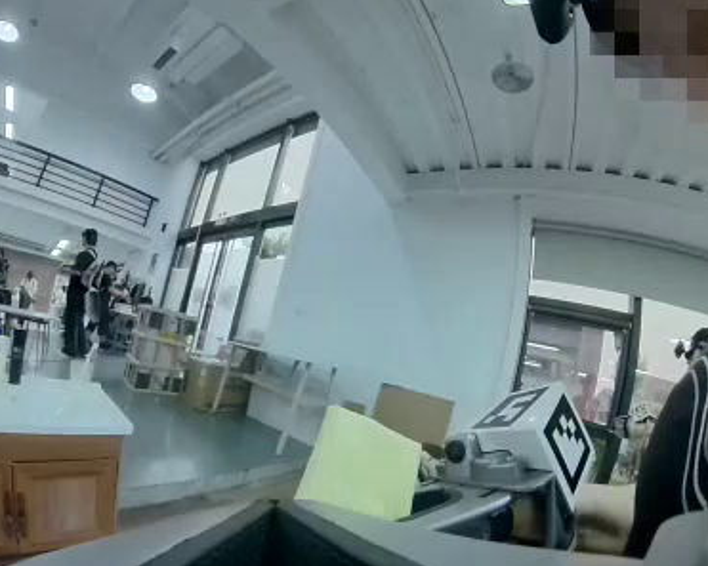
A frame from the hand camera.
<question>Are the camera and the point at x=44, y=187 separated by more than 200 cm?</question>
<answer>yep</answer>
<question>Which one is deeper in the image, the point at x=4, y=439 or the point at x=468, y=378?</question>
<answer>point at x=468, y=378</answer>
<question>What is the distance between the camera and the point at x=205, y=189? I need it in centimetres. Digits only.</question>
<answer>544</answer>
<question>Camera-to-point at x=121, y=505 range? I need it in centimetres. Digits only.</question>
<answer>68</answer>
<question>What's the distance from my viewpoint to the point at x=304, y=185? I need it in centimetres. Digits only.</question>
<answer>351</answer>
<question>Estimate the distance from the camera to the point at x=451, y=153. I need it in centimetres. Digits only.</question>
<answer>241</answer>
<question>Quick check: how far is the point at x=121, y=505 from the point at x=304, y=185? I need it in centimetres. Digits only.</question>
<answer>353</answer>
